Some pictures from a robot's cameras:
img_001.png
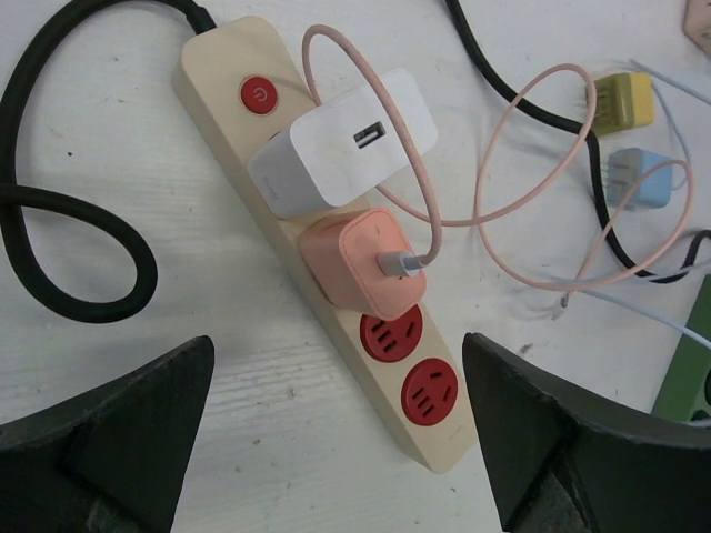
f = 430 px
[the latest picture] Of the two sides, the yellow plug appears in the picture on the right.
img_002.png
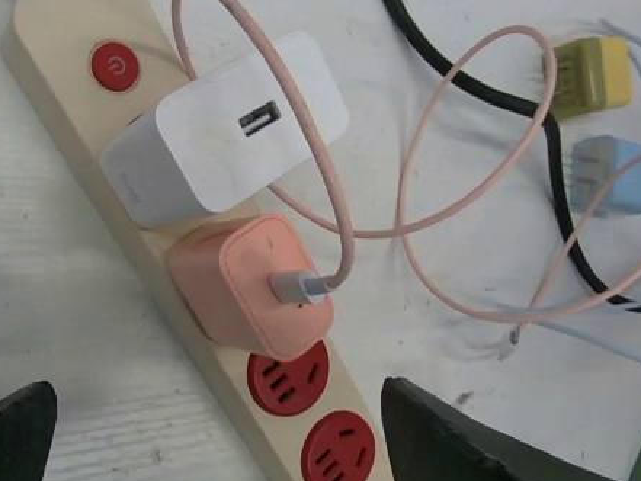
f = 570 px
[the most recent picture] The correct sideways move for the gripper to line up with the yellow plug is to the right.
